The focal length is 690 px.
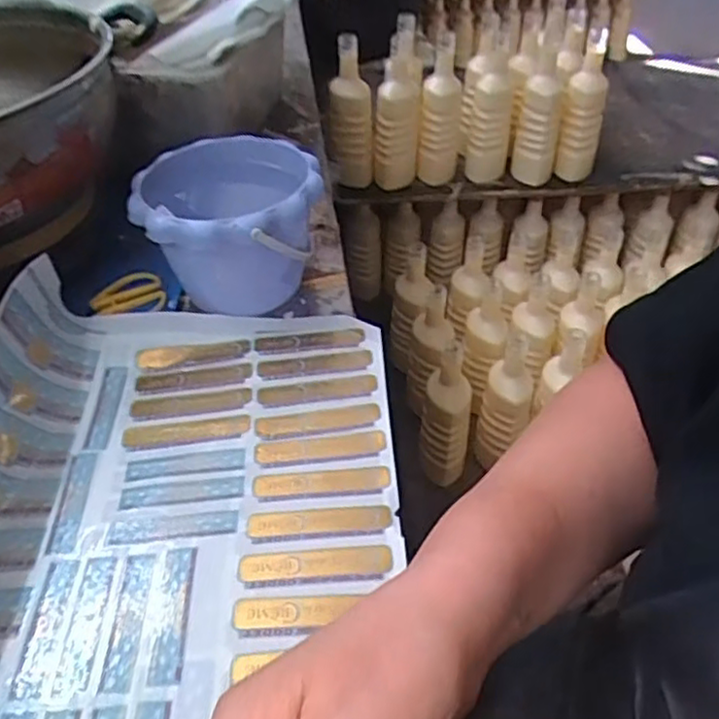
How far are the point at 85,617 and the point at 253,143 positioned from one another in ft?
1.329

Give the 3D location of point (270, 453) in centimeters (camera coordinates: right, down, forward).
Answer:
(-6.4, 6.8, 49.5)

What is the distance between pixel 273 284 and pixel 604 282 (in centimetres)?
82.4

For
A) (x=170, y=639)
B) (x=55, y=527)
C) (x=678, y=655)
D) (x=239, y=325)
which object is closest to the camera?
(x=678, y=655)

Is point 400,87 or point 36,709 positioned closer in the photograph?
point 36,709

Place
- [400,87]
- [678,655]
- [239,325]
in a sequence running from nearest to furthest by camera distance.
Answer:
[678,655], [239,325], [400,87]

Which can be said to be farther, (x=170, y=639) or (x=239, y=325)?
(x=239, y=325)

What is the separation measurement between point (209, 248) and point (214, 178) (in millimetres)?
153

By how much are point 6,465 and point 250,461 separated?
0.169 metres

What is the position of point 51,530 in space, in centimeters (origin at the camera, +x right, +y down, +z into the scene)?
(-20.4, 11.3, 45.4)

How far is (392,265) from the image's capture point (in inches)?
58.98

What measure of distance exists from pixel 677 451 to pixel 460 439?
2.504 ft

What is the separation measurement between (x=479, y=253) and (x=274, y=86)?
0.588m

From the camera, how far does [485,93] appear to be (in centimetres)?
125.7

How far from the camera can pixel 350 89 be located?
119.8cm

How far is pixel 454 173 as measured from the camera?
4.610ft

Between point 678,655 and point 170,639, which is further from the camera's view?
point 170,639

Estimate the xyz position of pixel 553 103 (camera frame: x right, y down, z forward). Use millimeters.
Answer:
(358, -473, 1267)

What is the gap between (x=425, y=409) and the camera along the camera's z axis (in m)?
1.080

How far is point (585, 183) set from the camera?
1.421 m

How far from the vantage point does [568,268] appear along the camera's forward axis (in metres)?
1.265

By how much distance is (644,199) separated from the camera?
1394mm

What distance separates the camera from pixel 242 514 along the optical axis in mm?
456
